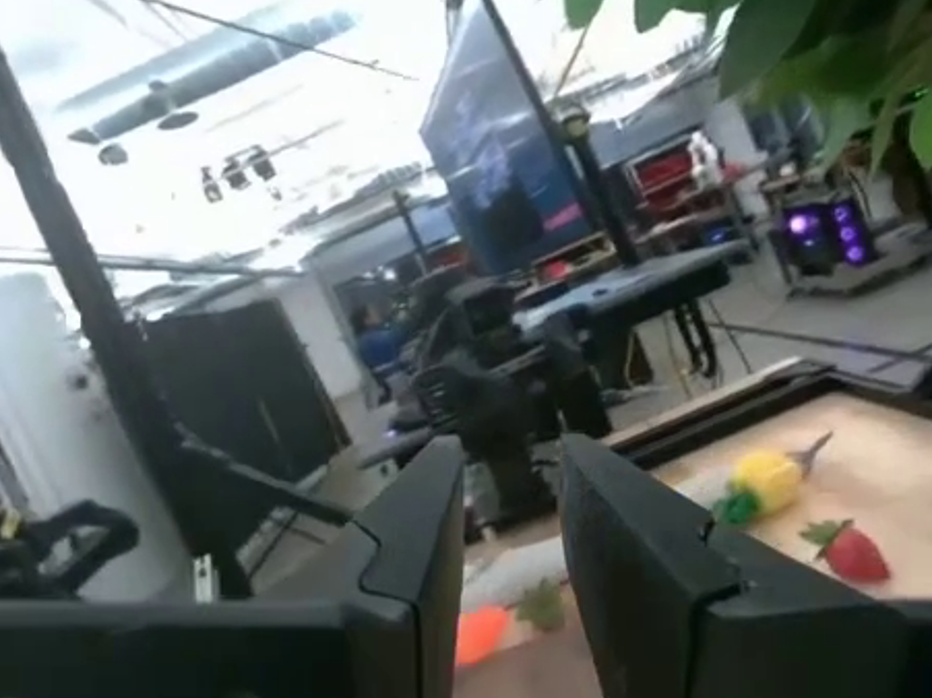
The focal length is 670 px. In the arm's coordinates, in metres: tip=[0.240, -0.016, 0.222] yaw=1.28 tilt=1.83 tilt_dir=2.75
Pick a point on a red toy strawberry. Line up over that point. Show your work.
Red toy strawberry: pixel (850, 554)
Spot straight below the gripper: below the image
Gap right in the image ≈ 0.182 m
Gap up in the image ≈ 0.304 m
Image right, in the arm's axes = (cos(yaw), sin(yaw)) = (cos(1.28), sin(1.28)) = (0.287, 0.958)
Image up, in the arm's axes = (-sin(yaw), cos(yaw)) = (-0.958, 0.287)
Move = gap right × image right + gap up × image up = 0.182 × (0.287, 0.958) + 0.304 × (-0.958, 0.287) = (-0.239, 0.262) m
Target = tip + move = (0.240, -0.016) + (-0.239, 0.262) = (0.001, 0.246) m
Length of the move = √((-0.239)² + 0.262²) = 0.355 m
Already lined up (within 0.02 m)? 0.355 ≥ 0.02, so no
